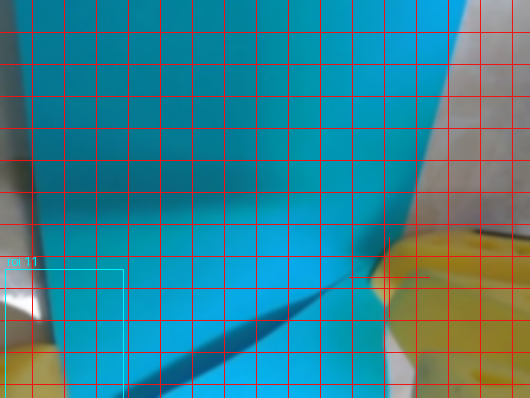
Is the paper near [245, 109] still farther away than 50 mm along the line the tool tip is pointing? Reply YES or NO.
NO
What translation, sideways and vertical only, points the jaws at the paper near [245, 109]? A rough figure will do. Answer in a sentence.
Move 1 mm right and 38 mm up.
